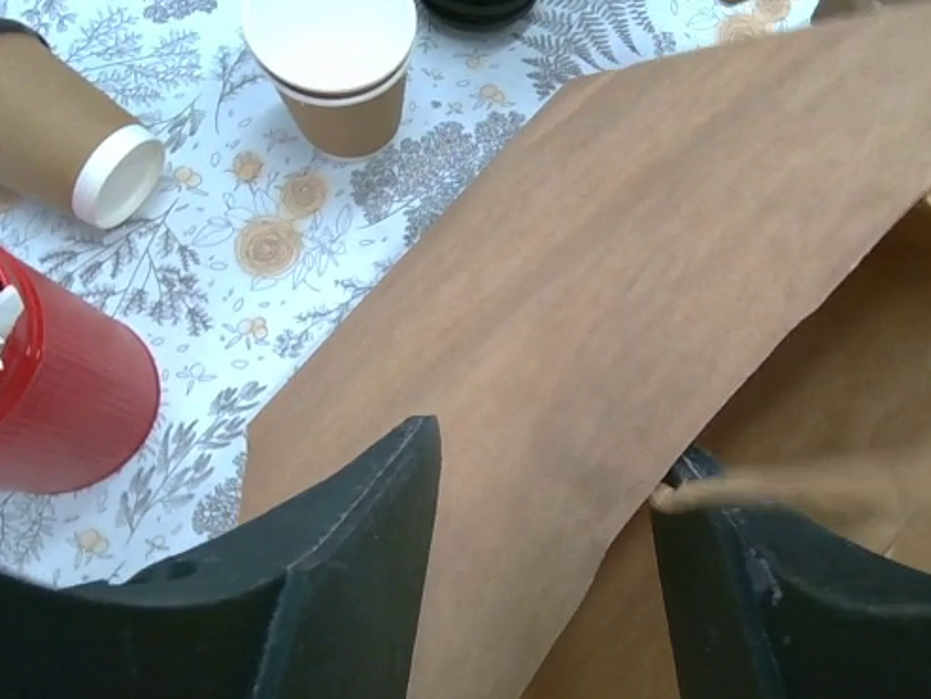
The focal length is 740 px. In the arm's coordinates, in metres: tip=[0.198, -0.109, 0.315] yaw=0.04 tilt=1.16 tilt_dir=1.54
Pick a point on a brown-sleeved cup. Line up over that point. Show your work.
Brown-sleeved cup: at (42, 125)
Where the gripper would land: (469, 515)
Error right in the picture ≈ -0.230 m
Error up in the picture ≈ 0.190 m
Picture right, in the arm's axes = (cos(yaw), sin(yaw)) = (cos(0.04), sin(0.04)) = (0.999, 0.040)
Picture up, in the arm's axes = (-sin(yaw), cos(yaw)) = (-0.040, 0.999)
Move = error right × picture right + error up × picture up = -0.230 × (0.999, 0.040) + 0.190 × (-0.040, 0.999) = (-0.237, 0.181) m
New position = tip + move = (0.198, -0.109) + (-0.237, 0.181) = (-0.039, 0.072) m
Distance to move = √((-0.237)² + 0.181²) = 0.298 m
Lined up already (within 0.02 m)? 0.298 ≥ 0.02, so no
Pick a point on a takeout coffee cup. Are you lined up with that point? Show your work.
Takeout coffee cup: at (331, 40)
Where the gripper would land: (469, 515)
Error right in the picture ≈ -0.084 m
Error up in the picture ≈ 0.233 m
Picture right, in the arm's axes = (cos(yaw), sin(yaw)) = (cos(0.04), sin(0.04)) = (0.999, 0.040)
Picture up, in the arm's axes = (-sin(yaw), cos(yaw)) = (-0.040, 0.999)
Move = error right × picture right + error up × picture up = -0.084 × (0.999, 0.040) + 0.233 × (-0.040, 0.999) = (-0.093, 0.229) m
New position = tip + move = (0.198, -0.109) + (-0.093, 0.229) = (0.105, 0.120) m
Distance to move = √((-0.093)² + 0.229²) = 0.247 m
Lined up (within 0.02 m)? 0.247 ≥ 0.02, so no
